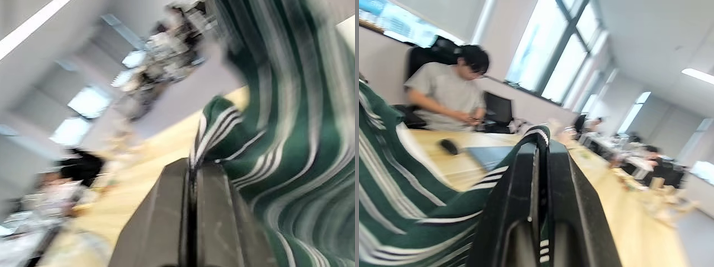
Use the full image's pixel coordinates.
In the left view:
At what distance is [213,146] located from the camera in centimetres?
8.8

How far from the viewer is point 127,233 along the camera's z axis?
61 mm

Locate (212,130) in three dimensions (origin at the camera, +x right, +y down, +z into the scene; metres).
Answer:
(0.013, -0.001, 0.089)

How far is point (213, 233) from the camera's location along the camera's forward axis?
0.06 meters

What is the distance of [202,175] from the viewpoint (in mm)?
76

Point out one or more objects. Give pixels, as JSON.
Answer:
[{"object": "T-shirt", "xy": [295, 139]}]

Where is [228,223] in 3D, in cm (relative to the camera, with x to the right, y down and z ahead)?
(1.3, 2.4, 6.0)

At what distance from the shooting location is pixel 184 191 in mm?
69

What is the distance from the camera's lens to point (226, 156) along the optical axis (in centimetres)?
9.4

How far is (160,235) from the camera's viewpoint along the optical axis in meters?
0.06

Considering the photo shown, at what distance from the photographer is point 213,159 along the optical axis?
8.9 cm
